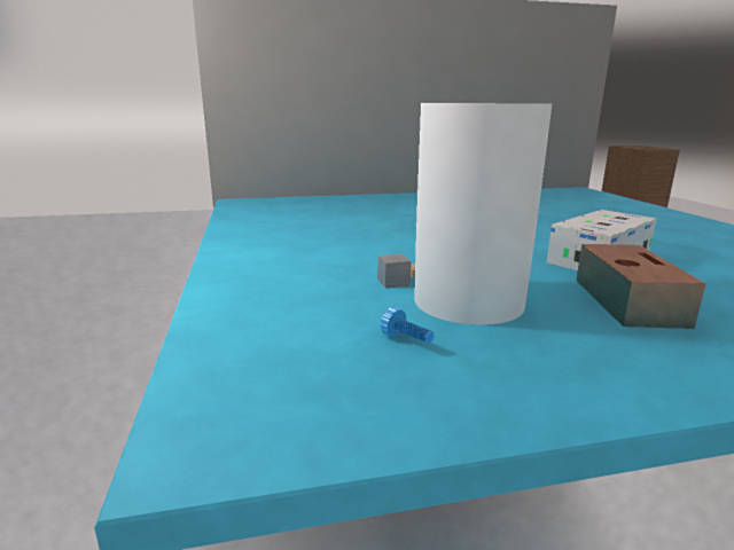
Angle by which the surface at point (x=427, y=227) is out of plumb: 0 degrees
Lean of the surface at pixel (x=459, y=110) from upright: 0 degrees
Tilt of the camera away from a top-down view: 71 degrees
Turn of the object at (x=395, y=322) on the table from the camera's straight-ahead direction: 45 degrees
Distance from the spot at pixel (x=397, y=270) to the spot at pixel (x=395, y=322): 5.5 inches
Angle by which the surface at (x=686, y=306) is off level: 90 degrees
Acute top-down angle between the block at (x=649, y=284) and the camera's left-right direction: 87 degrees
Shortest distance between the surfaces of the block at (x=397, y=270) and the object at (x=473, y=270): 0.7 inches
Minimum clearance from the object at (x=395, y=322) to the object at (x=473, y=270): 2.0 inches
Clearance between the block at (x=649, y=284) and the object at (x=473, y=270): 3.4 inches
